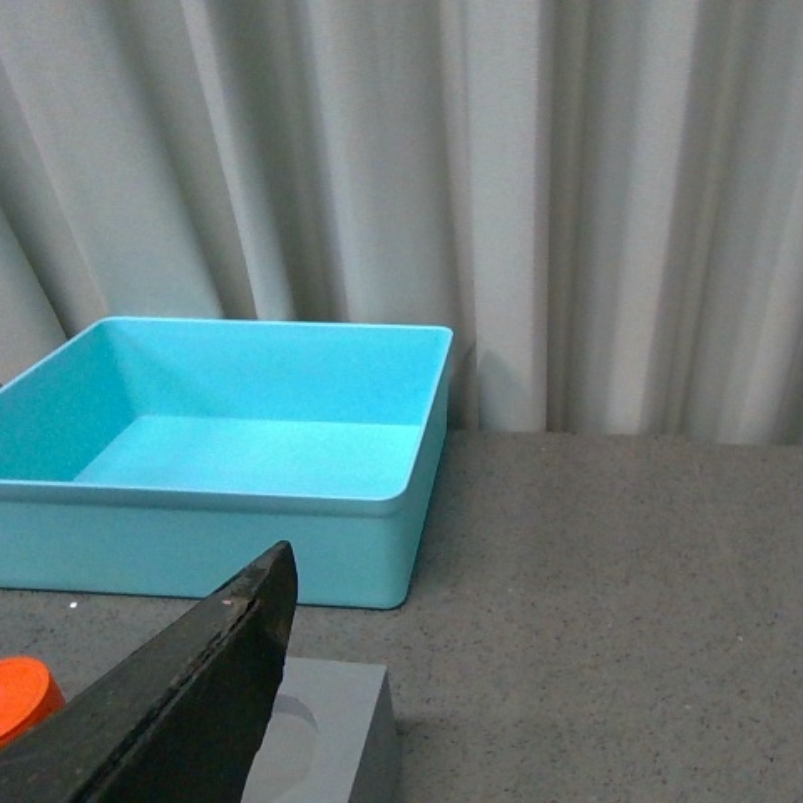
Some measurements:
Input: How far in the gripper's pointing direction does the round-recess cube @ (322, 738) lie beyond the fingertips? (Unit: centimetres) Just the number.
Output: 9.3
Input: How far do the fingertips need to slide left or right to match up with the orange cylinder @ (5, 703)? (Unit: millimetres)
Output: 222 left
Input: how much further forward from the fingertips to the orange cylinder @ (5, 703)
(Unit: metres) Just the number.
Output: 0.106
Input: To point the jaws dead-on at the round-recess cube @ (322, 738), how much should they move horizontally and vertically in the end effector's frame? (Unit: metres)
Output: 0.082 left / 0.185 down
